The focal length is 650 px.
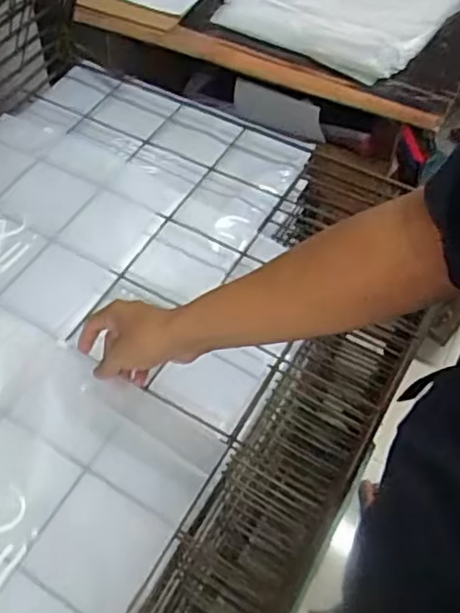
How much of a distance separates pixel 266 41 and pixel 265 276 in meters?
0.674

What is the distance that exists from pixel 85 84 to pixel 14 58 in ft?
0.351

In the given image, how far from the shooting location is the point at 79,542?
0.575 metres

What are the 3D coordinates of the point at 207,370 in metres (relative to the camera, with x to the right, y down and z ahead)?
(-0.024, 0.066, 0.683)

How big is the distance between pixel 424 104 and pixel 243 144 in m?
0.311

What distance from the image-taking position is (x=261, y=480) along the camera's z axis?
2.239ft

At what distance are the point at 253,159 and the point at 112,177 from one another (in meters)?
0.186

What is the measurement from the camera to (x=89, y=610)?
54.7cm

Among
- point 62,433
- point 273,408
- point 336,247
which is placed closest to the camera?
point 336,247

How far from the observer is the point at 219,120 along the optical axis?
884 millimetres

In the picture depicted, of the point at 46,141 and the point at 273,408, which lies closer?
the point at 273,408

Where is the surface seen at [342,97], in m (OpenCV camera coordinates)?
(0.175, -0.327, 1.023)

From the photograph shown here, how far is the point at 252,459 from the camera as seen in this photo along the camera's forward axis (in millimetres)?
685

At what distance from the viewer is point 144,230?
78.7 cm

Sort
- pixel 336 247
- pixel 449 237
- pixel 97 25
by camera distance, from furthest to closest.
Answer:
pixel 97 25
pixel 336 247
pixel 449 237

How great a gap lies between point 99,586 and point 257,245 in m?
0.414

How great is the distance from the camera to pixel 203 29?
107.9 cm

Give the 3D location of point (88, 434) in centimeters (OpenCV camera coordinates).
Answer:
(-13.6, 12.3, 62.8)

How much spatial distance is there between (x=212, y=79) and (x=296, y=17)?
35.9 centimetres

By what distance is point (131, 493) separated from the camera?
0.599 m

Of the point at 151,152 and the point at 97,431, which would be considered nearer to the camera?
the point at 97,431

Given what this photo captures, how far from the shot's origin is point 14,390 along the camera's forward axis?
2.108 feet
